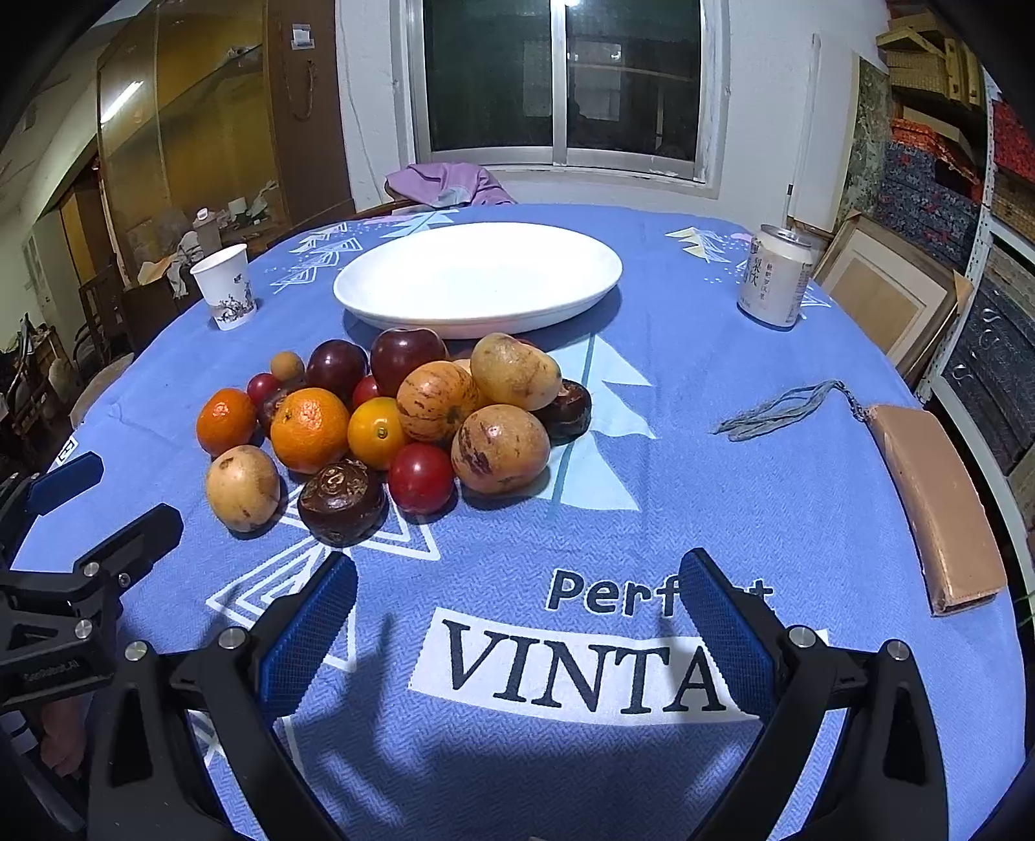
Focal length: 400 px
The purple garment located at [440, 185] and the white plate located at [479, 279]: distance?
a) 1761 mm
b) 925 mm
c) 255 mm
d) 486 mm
b
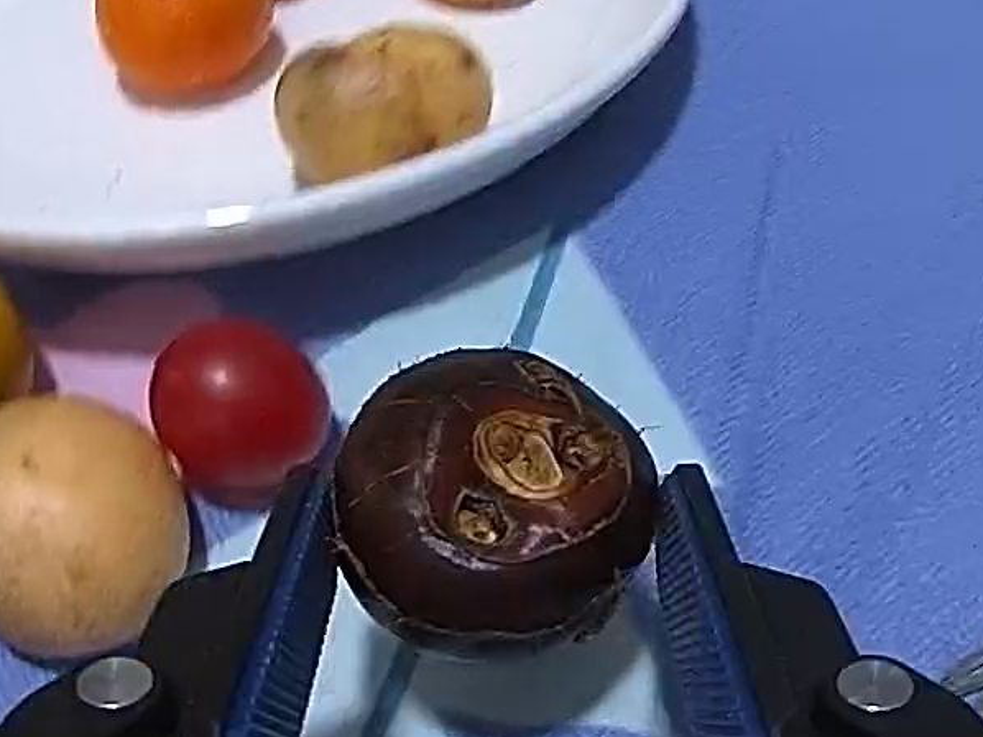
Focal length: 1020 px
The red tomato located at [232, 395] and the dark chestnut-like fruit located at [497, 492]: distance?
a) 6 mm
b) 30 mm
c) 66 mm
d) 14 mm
c
